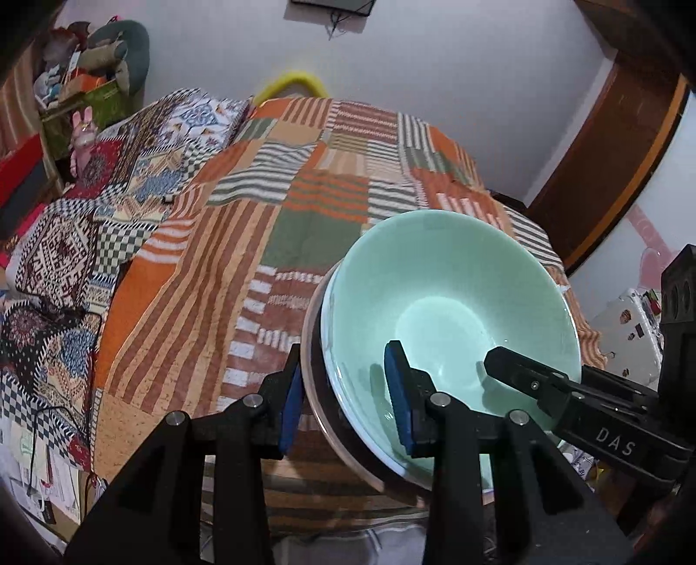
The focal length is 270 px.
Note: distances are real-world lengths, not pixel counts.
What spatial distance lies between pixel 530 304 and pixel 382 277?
0.101 meters

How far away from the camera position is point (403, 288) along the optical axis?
160 millimetres

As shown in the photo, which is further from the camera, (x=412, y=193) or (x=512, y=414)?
(x=412, y=193)

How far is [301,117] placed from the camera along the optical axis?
24.34 inches

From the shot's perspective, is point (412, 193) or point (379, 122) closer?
point (412, 193)

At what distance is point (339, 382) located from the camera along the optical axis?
8.8 cm

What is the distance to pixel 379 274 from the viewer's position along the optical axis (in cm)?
14.5

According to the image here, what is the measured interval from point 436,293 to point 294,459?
154 mm

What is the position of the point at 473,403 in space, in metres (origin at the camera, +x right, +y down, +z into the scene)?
(0.074, 0.073, 0.135)

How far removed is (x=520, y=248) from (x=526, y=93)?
2015 mm

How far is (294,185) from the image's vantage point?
0.364 meters

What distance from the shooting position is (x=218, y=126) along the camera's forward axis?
52.9 cm

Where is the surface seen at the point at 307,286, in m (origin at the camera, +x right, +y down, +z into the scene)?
(-0.042, 0.005, 0.265)

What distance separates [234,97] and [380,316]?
155.2 centimetres

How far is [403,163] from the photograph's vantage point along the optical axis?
574 millimetres

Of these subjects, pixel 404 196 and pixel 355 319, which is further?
pixel 404 196

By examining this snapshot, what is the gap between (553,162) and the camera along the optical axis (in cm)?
165.0

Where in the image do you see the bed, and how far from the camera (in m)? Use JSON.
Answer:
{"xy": [269, 226], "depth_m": 0.307}
